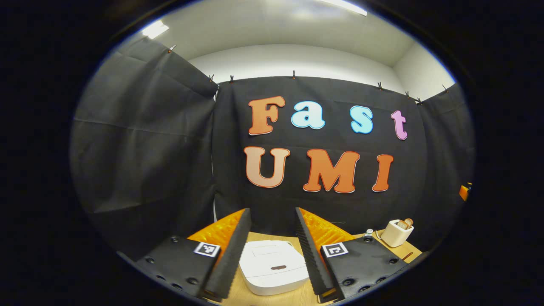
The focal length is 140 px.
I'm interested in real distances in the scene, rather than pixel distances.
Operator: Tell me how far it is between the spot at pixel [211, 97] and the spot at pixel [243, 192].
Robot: 87.6 cm
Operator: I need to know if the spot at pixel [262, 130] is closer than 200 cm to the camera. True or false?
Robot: true
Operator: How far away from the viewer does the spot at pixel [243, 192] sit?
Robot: 89.1 cm
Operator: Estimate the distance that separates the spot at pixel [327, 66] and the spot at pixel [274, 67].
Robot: 53.9 cm
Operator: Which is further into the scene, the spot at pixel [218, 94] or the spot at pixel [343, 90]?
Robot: the spot at pixel [218, 94]
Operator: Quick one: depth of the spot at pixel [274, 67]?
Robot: 101.3 cm
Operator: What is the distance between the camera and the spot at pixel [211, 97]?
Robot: 94.2 cm
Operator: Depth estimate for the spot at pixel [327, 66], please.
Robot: 101.3 cm
